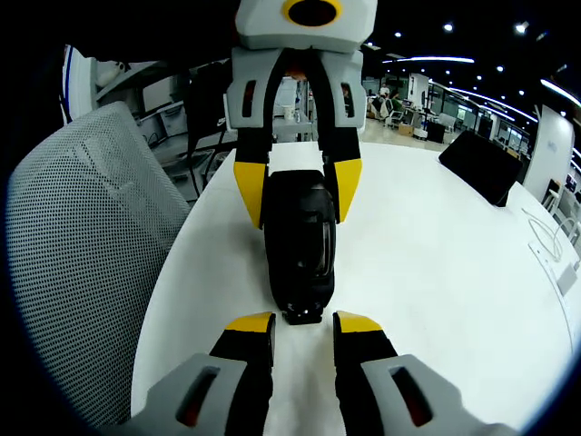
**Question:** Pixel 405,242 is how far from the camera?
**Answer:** approx. 188 millimetres

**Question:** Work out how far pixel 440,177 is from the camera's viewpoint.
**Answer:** approx. 327 millimetres

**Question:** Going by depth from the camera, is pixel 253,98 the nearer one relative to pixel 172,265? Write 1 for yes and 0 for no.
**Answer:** 1

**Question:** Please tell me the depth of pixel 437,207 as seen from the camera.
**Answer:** approx. 239 millimetres

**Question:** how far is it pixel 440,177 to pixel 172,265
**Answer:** approx. 491 millimetres

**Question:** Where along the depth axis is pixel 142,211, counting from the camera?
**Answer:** approx. 176 millimetres

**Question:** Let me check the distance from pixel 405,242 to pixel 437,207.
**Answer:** approx. 117 millimetres

